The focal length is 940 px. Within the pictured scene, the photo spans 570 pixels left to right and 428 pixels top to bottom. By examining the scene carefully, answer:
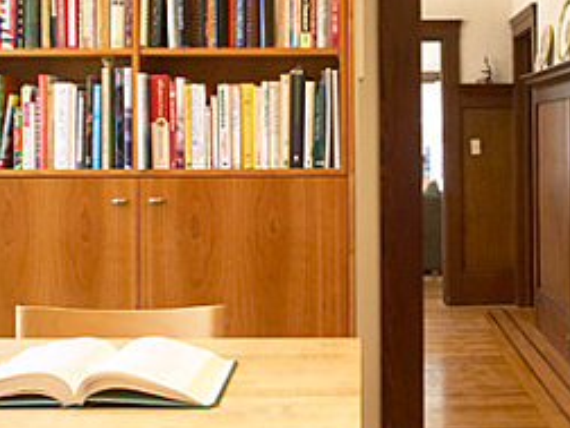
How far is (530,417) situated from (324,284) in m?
2.02

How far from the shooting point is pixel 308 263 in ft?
9.57

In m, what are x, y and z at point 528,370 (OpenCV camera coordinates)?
(1.42, 0.91, 5.41)

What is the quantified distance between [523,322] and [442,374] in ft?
5.92

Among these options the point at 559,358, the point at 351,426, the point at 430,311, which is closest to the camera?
the point at 351,426

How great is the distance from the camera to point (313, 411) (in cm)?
130

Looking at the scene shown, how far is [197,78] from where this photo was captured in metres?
3.19

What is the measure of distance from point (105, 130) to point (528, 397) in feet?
9.46

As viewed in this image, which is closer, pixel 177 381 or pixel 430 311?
pixel 177 381

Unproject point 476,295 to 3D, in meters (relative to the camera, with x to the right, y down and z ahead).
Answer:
(1.57, 0.67, 7.61)

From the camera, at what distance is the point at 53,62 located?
10.5 ft

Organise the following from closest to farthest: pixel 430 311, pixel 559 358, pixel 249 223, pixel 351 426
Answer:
pixel 351 426 → pixel 249 223 → pixel 559 358 → pixel 430 311

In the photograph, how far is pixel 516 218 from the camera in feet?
24.1

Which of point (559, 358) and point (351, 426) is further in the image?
point (559, 358)

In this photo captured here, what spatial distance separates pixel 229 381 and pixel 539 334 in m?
5.34

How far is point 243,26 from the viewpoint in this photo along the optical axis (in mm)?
2967

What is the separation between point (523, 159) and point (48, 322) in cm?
569

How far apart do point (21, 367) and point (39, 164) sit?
65.2 inches

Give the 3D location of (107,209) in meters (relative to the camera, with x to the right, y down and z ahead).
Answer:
(-0.55, -0.01, 2.93)

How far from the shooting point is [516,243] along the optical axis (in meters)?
7.37

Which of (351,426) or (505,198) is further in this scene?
(505,198)

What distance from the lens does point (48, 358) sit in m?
1.45

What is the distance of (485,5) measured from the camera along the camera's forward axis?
778 cm
